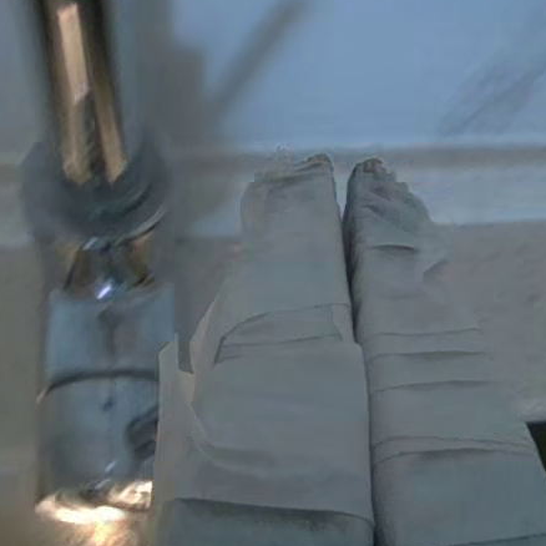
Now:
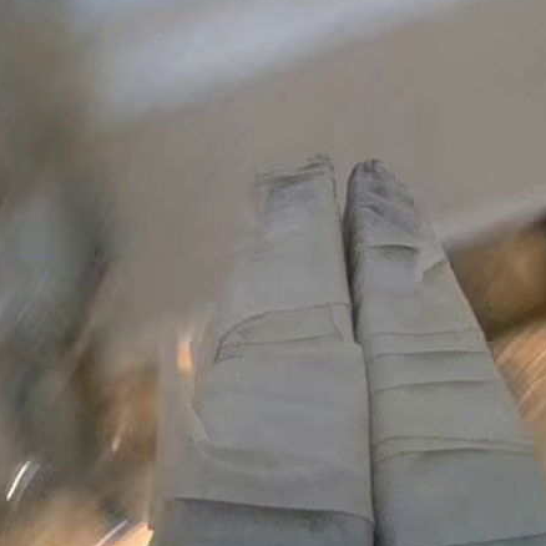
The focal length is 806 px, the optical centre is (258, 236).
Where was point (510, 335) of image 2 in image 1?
hidden
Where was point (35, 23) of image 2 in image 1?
[191, 138]
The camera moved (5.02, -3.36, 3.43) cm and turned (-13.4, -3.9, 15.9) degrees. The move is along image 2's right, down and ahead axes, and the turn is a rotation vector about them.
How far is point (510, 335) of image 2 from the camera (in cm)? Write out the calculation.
In image 1: hidden, so can't triangulate
Estimated depth ≈ 49.6 cm
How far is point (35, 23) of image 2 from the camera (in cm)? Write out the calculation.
In image 1: (191, 138)
Lens distortion: small
With the camera's turn undone = (191, 138) rotated by (13.4, 3.9, -15.9) degrees = (191, -43)
Shift in x = 191 − 35 = 156 px
Pixels from centre = 191 − 258 = -67 px
Depth = (focal length × move right − pixels from centre × move ahead) ÷ shift = (806 × 5.02 − (-67) × 3.43) ÷ 156 = (4046.12 − (-229.81)) ÷ 156 = 4275.93 ÷ 156 = 27.4 cm
